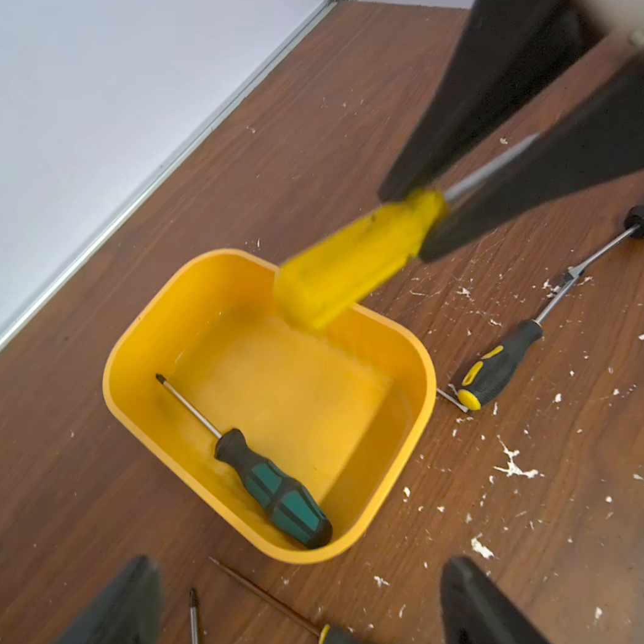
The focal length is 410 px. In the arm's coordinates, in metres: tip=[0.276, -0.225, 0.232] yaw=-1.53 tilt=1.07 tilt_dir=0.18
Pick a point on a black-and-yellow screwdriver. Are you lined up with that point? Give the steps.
Black-and-yellow screwdriver: pixel (332, 641)
Where the gripper would land if lowered straight down: (377, 600)
Gap right in the image: about -0.028 m
Gap up in the image: about -0.020 m
Image right, in the arm's axes = (cos(yaw), sin(yaw)) = (cos(-1.53), sin(-1.53)) = (0.041, -0.999)
Image up, in the arm's axes = (-sin(yaw), cos(yaw)) = (0.999, 0.041)
Move = gap right * image right + gap up * image up = -0.028 * (0.041, -0.999) + (-0.020) * (0.999, 0.041) = (-0.021, 0.027) m
Target = tip + move = (0.276, -0.225) + (-0.021, 0.027) = (0.255, -0.198) m
Length of the move = sqrt((-0.021)^2 + 0.027^2) = 0.034 m
Lined up (within 0.02 m)? 0.034 >= 0.02, so no
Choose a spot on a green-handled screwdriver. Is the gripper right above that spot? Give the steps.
Green-handled screwdriver: pixel (291, 508)
Where the gripper would land if lowered straight down: (377, 600)
Gap right in the image: about -0.049 m
Gap up in the image: about 0.050 m
Image right, in the arm's axes = (cos(yaw), sin(yaw)) = (cos(-1.53), sin(-1.53)) = (0.041, -0.999)
Image up, in the arm's axes = (-sin(yaw), cos(yaw)) = (0.999, 0.041)
Move = gap right * image right + gap up * image up = -0.049 * (0.041, -0.999) + 0.050 * (0.999, 0.041) = (0.048, 0.051) m
Target = tip + move = (0.276, -0.225) + (0.048, 0.051) = (0.324, -0.174) m
Length of the move = sqrt(0.048^2 + 0.051^2) = 0.070 m
Lined up (within 0.02 m)? 0.070 >= 0.02, so no
